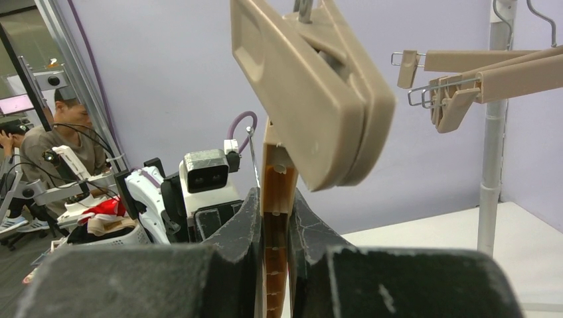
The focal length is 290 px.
<question>which is deeper the point at (490, 130) or the point at (356, 132)</question>
<answer>The point at (490, 130)</answer>
<question>Compute the depth of the point at (151, 120) in camera coordinates.</question>
<answer>Approximately 0.765 metres</answer>
<question>What's the as-the-crow-flies distance from the point at (265, 226) to the point at (490, 130)?</question>
<answer>Approximately 0.453 metres</answer>
<question>When you look at this photo, can you tell me which of the two, the point at (246, 110) or the point at (265, 226), is positioned farther away from the camera that took it?</question>
<answer>The point at (246, 110)</answer>
<question>How far into the scene is the point at (540, 202), counting from the camera?</question>
<answer>Approximately 0.703 metres</answer>
<question>What distance separates the point at (366, 169) from the camera?</question>
<answer>Approximately 0.067 metres</answer>
